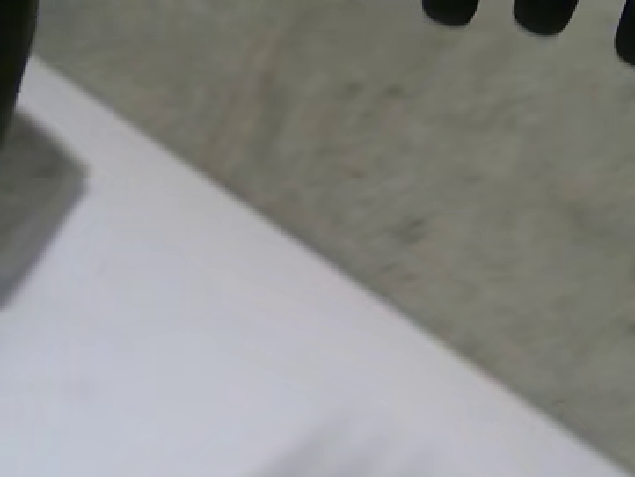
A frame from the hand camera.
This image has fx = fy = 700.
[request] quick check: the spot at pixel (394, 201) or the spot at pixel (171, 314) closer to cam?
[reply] the spot at pixel (171, 314)
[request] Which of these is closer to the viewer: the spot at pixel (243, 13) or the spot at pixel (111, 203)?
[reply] the spot at pixel (111, 203)
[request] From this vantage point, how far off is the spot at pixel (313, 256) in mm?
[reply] approx. 659 mm
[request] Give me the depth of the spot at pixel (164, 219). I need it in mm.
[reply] approx. 602 mm
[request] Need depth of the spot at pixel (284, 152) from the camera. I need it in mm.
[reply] approx. 673 mm
